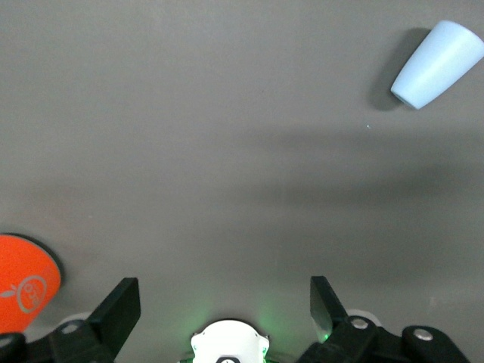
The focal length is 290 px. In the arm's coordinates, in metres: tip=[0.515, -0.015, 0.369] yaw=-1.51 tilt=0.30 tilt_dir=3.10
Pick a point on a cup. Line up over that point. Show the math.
Cup: pixel (451, 49)
Going straight down, the gripper lands at: (244, 139)
Error right in the image ≈ 0.285 m
Error up in the image ≈ 0.137 m
Image right, in the arm's axes = (cos(yaw), sin(yaw)) = (cos(-1.51), sin(-1.51)) = (0.061, -0.998)
Image up, in the arm's axes = (-sin(yaw), cos(yaw)) = (0.998, 0.061)
Move = error right · image right + error up · image up = 0.285 · (0.061, -0.998) + 0.137 · (0.998, 0.061) = (0.154, -0.276) m
Goal = tip + move = (0.515, -0.015) + (0.154, -0.276) = (0.669, -0.291) m
Distance to move = √(0.154² + (-0.276)²) = 0.316 m
Lined up before moving (within 0.02 m)? 0.316 ≥ 0.02, so no
